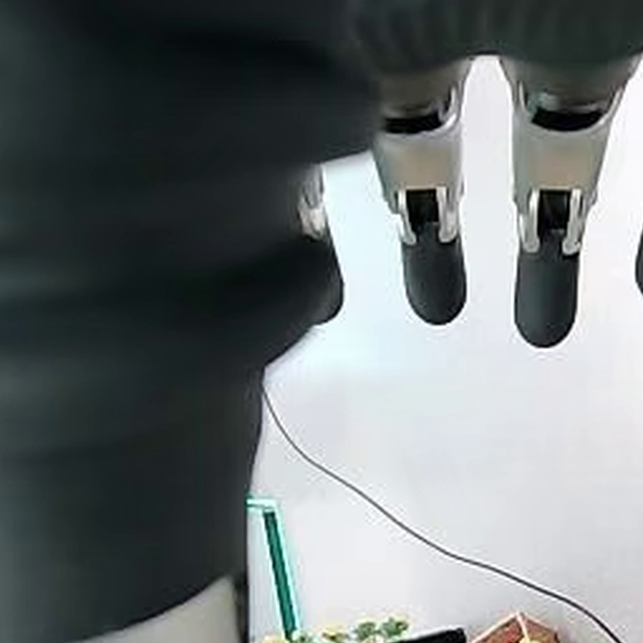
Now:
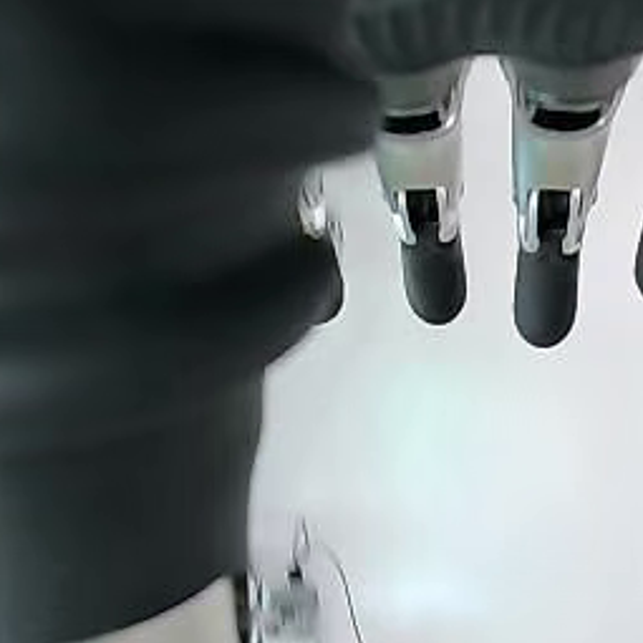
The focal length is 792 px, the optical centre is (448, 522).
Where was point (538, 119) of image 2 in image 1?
on the gripper
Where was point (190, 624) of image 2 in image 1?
on the gripper
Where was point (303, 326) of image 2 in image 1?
on the gripper
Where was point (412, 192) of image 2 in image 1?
on the gripper
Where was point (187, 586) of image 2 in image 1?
on the gripper
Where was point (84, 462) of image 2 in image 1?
on the gripper
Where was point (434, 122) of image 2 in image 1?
on the gripper
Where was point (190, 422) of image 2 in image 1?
on the gripper
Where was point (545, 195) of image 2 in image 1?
on the gripper
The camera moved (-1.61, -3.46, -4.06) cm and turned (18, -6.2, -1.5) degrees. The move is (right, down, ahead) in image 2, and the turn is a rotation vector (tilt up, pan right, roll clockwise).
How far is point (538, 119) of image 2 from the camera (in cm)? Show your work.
Same point in image 1: it moves with the camera, so can't triangulate
Depth ≈ 13.8 cm
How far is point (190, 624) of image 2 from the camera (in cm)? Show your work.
Same point in image 1: it moves with the camera, so can't triangulate
Depth ≈ 9.4 cm
